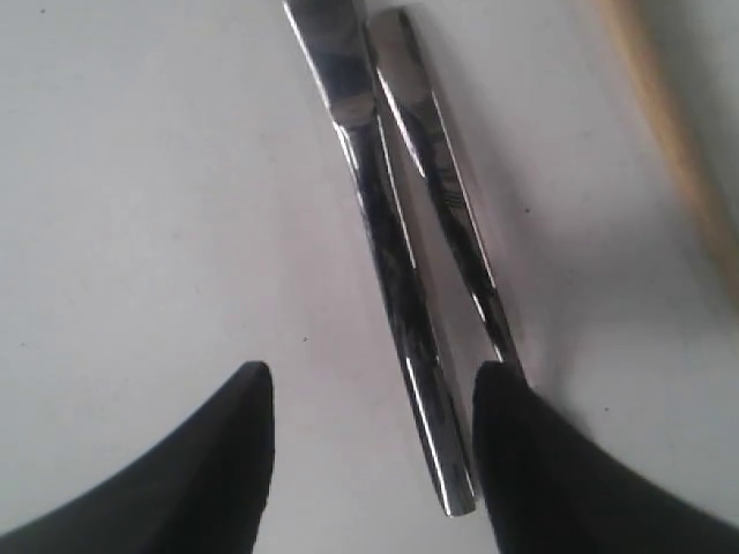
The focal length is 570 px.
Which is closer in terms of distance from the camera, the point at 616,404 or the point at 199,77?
the point at 199,77

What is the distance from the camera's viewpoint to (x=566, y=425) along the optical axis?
9.1cm

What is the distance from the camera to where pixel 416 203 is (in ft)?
0.440

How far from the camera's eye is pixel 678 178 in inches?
5.26

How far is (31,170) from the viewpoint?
130 millimetres

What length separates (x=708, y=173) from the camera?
0.438 ft

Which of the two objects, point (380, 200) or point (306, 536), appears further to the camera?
point (306, 536)

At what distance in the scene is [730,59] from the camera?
0.127 metres

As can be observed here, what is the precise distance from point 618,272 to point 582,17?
2.35 inches

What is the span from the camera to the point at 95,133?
5.05 inches

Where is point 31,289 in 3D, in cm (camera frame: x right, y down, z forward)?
(-8.0, 0.9, 13.6)

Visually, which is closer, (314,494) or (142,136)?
(142,136)

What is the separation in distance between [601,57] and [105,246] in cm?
12.1

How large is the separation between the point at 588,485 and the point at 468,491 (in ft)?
0.276

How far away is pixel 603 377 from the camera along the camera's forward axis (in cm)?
14.7

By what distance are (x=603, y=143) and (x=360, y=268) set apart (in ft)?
0.207

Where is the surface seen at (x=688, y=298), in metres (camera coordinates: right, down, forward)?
(0.079, 0.012, 0.142)
